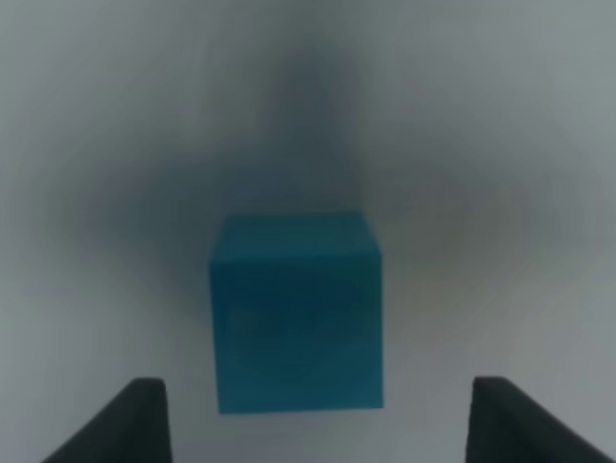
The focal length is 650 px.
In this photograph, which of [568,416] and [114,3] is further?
[568,416]

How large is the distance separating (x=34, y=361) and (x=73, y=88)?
0.075 metres

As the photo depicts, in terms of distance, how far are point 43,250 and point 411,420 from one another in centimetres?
11.3

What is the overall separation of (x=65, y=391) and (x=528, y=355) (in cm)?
13.0

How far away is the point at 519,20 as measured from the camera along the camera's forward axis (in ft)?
0.547

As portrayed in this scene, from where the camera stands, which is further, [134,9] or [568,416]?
[568,416]

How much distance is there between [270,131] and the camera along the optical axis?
17.2cm

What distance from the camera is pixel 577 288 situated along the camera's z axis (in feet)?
0.592

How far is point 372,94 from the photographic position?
17.0 centimetres

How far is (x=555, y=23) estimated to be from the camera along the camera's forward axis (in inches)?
6.57

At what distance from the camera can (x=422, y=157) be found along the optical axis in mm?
173

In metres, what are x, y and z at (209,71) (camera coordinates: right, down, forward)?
(-0.025, -0.041, 0.167)

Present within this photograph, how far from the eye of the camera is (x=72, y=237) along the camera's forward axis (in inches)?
6.85

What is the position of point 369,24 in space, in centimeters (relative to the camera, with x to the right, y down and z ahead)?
(1.5, -5.2, 16.6)

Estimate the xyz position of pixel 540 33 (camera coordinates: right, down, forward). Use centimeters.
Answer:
(5.9, -5.0, 16.7)

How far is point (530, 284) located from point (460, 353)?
0.089 feet

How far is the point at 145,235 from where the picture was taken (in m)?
0.175

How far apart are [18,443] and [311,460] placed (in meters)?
0.083

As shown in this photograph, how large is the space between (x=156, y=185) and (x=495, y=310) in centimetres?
9.9

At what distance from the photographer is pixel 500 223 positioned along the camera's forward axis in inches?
6.95
